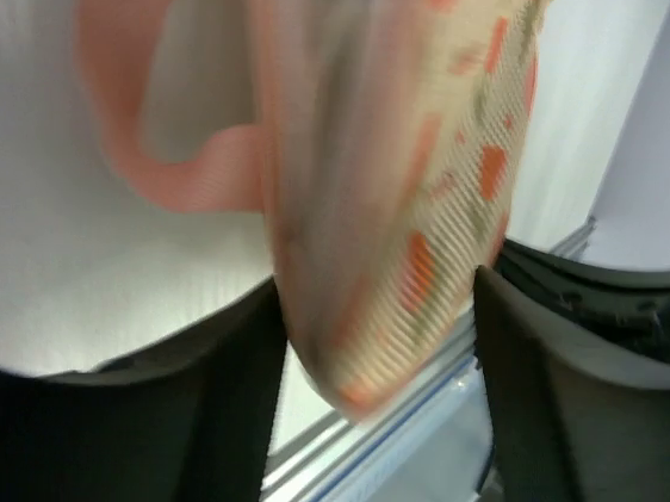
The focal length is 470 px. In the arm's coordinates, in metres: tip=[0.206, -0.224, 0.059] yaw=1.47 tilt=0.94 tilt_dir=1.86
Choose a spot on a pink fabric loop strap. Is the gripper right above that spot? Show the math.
Pink fabric loop strap: pixel (123, 135)
Going straight down, the gripper lands at: (379, 276)
Gap right in the picture ≈ -0.043 m
Gap up in the picture ≈ 0.050 m
Picture right, in the arm's axes = (cos(yaw), sin(yaw)) = (cos(1.47), sin(1.47)) = (0.101, 0.995)
Picture up, in the arm's axes = (-sin(yaw), cos(yaw)) = (-0.995, 0.101)
Move = gap right × picture right + gap up × picture up = -0.043 × (0.101, 0.995) + 0.050 × (-0.995, 0.101) = (-0.054, -0.038) m
Goal = tip + move = (0.206, -0.224) + (-0.054, -0.038) = (0.152, -0.262) m
Distance to move = √((-0.054)² + (-0.038)²) = 0.066 m
Lined up (within 0.02 m)? 0.066 ≥ 0.02, so no
